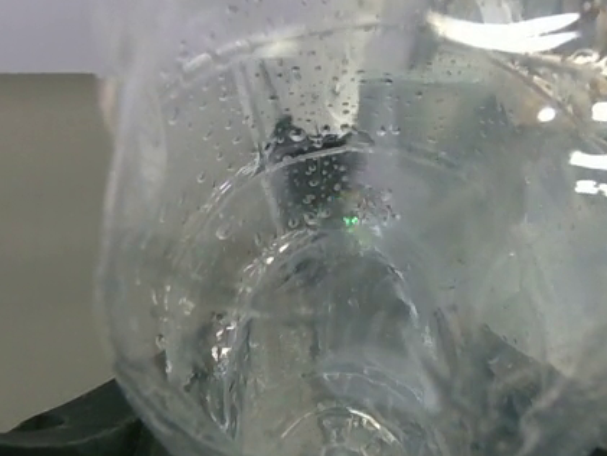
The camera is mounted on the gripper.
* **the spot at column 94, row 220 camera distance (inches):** 23.4
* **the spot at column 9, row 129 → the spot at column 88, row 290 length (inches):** 9.8
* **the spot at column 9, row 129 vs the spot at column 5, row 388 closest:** spot at column 5, row 388
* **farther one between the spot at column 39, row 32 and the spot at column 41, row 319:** spot at column 39, row 32
